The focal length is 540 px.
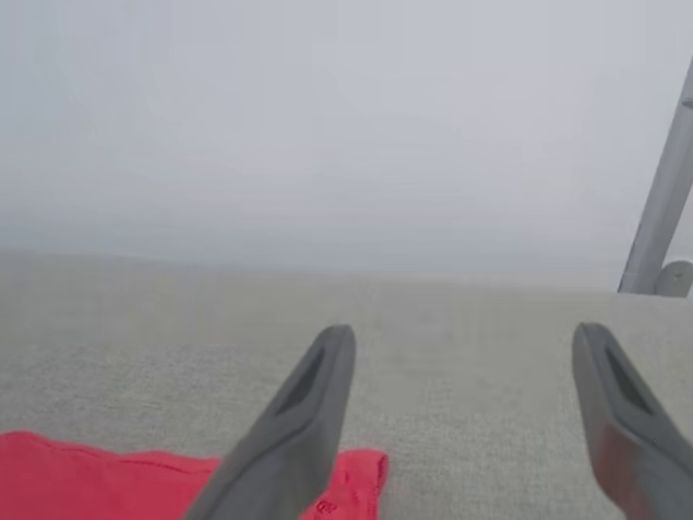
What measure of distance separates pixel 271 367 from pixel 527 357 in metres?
0.171

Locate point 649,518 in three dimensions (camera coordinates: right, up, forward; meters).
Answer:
(0.039, -0.034, 0.065)

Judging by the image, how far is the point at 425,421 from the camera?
318mm

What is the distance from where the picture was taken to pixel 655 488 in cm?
6.6

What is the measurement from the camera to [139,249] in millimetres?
671

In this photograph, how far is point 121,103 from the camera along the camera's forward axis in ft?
1.878

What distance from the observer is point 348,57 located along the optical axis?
512 mm

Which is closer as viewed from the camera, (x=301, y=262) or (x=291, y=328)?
(x=291, y=328)

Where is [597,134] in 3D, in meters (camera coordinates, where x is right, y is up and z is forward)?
(0.257, 0.129, 0.515)

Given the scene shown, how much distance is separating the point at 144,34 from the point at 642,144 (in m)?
0.498

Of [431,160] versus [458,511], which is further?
[431,160]

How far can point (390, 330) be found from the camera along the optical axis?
38.6 cm

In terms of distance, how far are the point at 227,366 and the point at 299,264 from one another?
0.302 m

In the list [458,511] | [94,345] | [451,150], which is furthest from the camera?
[451,150]

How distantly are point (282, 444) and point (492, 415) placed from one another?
264mm

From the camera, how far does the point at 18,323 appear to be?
41.6 centimetres

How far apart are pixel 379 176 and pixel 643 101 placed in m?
0.282

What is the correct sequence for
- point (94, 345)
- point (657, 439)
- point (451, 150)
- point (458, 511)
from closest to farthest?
1. point (657, 439)
2. point (458, 511)
3. point (94, 345)
4. point (451, 150)

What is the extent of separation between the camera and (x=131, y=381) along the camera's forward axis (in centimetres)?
35.9

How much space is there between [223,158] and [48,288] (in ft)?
0.697

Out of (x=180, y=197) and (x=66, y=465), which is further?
(x=180, y=197)

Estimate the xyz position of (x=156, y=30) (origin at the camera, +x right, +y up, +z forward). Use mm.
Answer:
(-171, 211, 525)

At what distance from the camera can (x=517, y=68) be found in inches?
19.33
